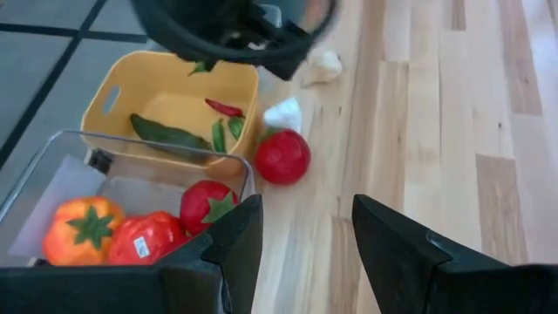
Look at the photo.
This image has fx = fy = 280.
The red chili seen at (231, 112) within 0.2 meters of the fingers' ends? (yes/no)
no
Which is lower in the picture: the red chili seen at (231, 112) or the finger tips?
the finger tips
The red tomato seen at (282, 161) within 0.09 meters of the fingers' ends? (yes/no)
no
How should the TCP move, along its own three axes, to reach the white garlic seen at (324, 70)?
right: 0.051 meters, up: 0.038 meters and forward: 0.334 meters
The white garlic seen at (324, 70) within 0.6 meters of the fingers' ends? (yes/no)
yes
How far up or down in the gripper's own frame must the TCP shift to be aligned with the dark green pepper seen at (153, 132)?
down: 0.040 meters
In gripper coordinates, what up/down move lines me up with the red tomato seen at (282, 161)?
down: 0.056 meters
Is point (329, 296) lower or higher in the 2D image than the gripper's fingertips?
lower
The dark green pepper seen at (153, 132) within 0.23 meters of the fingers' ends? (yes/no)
no
